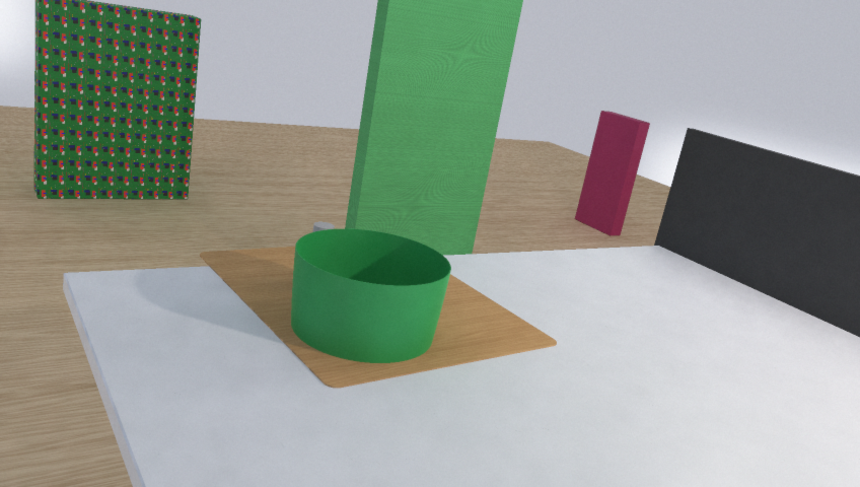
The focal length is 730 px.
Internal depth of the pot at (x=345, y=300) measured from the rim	10.1 cm
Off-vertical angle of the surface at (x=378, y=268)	4°
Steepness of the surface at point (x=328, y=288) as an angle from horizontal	88°
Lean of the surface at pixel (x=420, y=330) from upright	4°
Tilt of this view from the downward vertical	72°
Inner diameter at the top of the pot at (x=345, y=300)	20.2 cm
